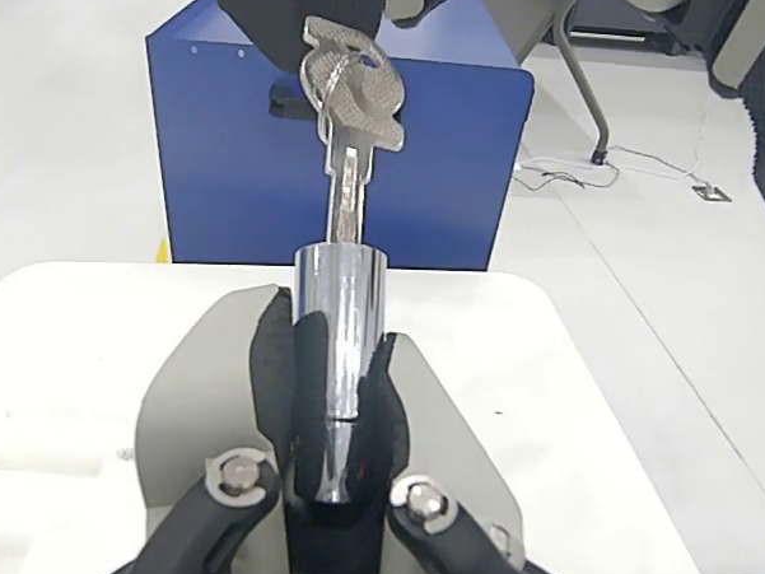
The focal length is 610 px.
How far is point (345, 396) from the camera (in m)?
0.115
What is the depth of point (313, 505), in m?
0.110
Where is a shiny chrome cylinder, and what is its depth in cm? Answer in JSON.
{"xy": [339, 278], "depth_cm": 12.0}
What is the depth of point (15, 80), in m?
2.778
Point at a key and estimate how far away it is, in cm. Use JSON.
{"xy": [345, 68], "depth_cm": 14.0}
